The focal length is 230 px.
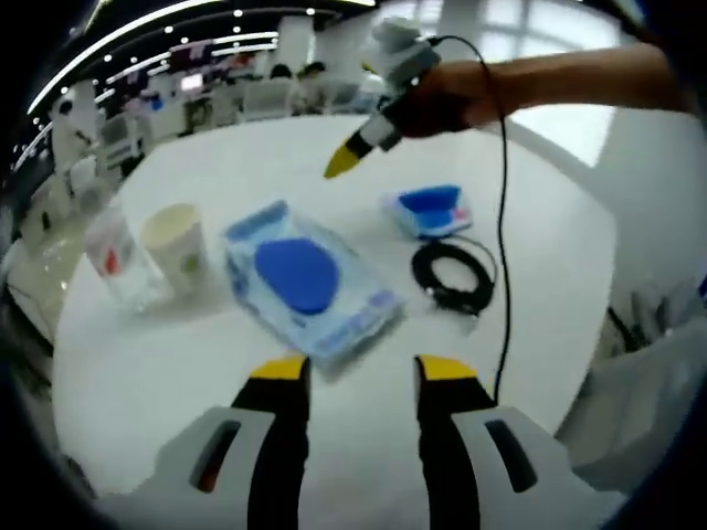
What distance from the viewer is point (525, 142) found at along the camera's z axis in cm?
173.1

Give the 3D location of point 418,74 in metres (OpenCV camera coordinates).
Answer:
(0.056, -0.183, 0.174)

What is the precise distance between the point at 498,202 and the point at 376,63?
0.419 m

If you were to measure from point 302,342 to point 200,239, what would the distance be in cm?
13.9

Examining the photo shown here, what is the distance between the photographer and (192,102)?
2.511 meters

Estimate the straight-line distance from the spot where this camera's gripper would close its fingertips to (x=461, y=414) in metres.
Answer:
0.073

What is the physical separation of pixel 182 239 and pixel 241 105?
2.909 meters

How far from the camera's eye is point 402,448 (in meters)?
0.133

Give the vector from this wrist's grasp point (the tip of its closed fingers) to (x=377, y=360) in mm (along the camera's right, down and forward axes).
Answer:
(16, 35, 64)

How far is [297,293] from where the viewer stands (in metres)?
0.217

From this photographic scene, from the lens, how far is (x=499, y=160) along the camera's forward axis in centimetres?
78.5

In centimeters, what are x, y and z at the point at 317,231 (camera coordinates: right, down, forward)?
(-5.5, -3.6, 29.1)

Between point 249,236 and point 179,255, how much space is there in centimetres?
10.7

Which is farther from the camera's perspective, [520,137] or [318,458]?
[520,137]

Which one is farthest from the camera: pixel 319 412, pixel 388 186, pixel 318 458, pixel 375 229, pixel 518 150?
pixel 518 150

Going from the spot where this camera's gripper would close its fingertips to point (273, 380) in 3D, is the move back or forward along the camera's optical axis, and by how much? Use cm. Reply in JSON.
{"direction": "back", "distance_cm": 4.3}

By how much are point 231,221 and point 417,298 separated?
0.271 meters

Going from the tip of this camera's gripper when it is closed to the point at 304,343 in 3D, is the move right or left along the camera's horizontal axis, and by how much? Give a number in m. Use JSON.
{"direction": "left", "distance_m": 0.045}

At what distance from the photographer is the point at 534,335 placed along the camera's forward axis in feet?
0.703

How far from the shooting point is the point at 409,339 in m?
0.206

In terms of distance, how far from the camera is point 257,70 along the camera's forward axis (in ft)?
12.005

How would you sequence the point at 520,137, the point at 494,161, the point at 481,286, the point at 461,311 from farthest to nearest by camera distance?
the point at 520,137
the point at 494,161
the point at 481,286
the point at 461,311

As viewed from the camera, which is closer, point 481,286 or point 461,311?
point 461,311

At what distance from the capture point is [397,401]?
0.163 meters

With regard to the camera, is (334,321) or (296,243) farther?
(296,243)

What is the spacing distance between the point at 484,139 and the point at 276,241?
4.533ft

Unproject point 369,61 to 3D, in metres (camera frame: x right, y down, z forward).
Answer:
(0.008, -0.195, 0.170)
